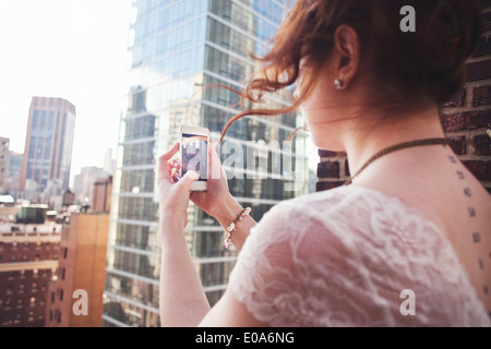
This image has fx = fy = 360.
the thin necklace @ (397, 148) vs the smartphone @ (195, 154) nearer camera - The thin necklace
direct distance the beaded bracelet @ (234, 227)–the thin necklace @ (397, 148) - 30.0 centimeters
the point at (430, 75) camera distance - 38.6 centimeters
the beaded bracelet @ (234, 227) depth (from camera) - 58.2 centimeters
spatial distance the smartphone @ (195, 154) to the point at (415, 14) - 36.8 centimeters
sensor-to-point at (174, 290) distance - 40.9 centimeters
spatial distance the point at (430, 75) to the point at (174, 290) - 37.3 centimeters
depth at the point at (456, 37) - 38.7 centimeters
